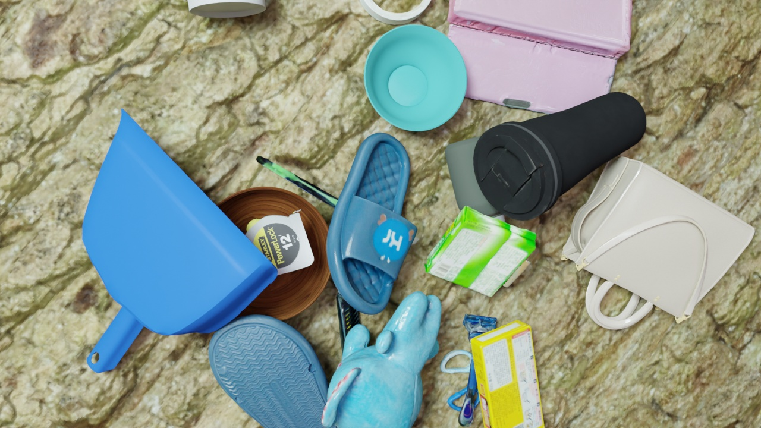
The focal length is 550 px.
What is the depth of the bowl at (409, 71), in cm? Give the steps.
Endpoints: (415, 24), (415, 131)
Actual size ≈ 12.8 cm
Size in the image = 131 − 24 = 107 px
Depth = focal length × actual size ÷ size in the image = 550 × 12.8 ÷ 107 = 65.8 cm
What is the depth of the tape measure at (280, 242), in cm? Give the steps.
Endpoints: (270, 215), (288, 273)
Actual size ≈ 6.4 cm
Size in the image = √((288 − 270)² + (273 − 215)²) = 61 px
Depth = focal length × actual size ÷ size in the image = 550 × 6.4 ÷ 61 = 57.7 cm
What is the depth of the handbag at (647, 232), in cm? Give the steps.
Endpoints: (687, 188), (601, 327)
Actual size ≈ 20.6 cm
Size in the image = √((687 − 601)² + (327 − 188)²) = 163 px
Depth = focal length × actual size ÷ size in the image = 550 × 20.6 ÷ 163 = 69.5 cm
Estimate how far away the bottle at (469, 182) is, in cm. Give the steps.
Endpoints: (472, 137), (500, 220)
Actual size ≈ 10.5 cm
Size in the image = √((500 − 472)² + (220 − 137)²) = 88 px
Depth = focal length × actual size ÷ size in the image = 550 × 10.5 ÷ 88 = 65.6 cm
